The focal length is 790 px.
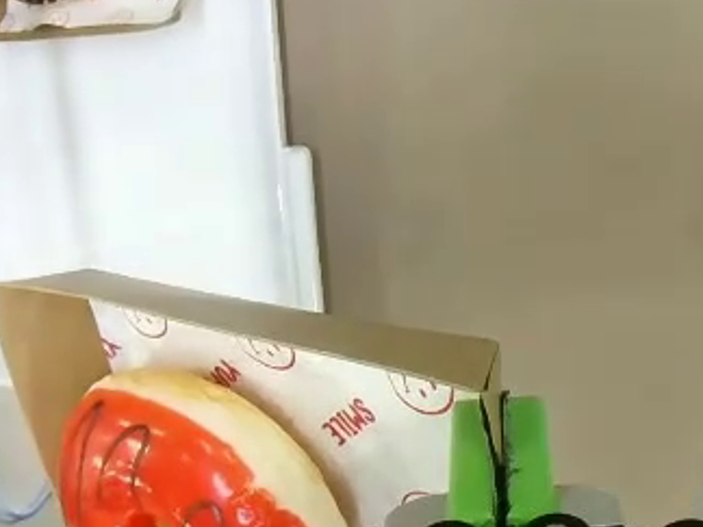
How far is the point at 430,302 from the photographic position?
479 mm

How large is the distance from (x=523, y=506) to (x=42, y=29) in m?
0.408

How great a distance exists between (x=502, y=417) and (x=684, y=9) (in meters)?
0.330

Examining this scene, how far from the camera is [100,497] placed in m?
0.181

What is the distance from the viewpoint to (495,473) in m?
0.126

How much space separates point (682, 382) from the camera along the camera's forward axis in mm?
471

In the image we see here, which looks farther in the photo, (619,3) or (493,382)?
(619,3)

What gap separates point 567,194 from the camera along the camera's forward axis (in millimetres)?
435

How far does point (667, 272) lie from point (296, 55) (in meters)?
0.251

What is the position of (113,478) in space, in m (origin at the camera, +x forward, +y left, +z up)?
(0.176, 0.056, -0.051)

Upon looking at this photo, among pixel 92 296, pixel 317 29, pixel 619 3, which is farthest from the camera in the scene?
pixel 317 29

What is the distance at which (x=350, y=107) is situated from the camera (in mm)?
437

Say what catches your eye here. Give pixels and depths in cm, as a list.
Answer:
- brown cardboard tray (261, 365): 16.5 cm
- red-glazed donut (189, 491): 16.5 cm

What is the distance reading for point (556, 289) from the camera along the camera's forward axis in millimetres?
460

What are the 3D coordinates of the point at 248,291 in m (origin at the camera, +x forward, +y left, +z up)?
(0.493, 0.065, -0.018)

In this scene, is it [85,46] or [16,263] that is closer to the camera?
[85,46]

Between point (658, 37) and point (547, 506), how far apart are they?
1.131 ft

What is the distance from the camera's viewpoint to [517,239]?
452mm
